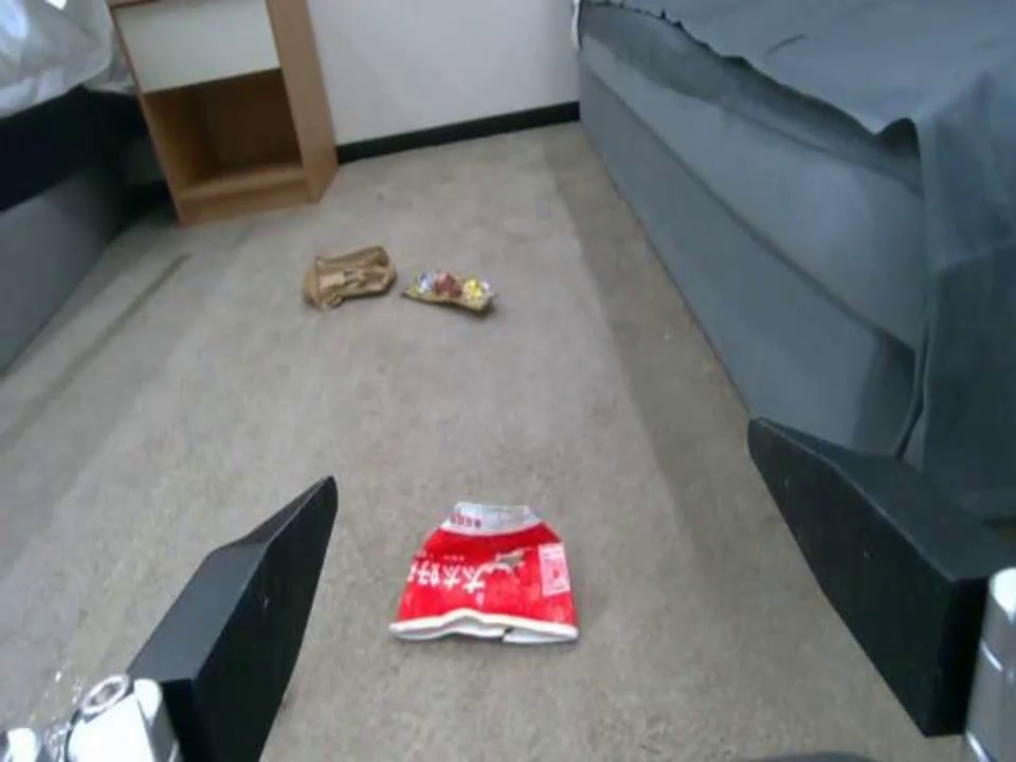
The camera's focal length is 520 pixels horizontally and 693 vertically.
> How much does the red-and-white packet at x=488, y=578 measure along its longest side (cm)?
It measures roughly 15.1 cm.
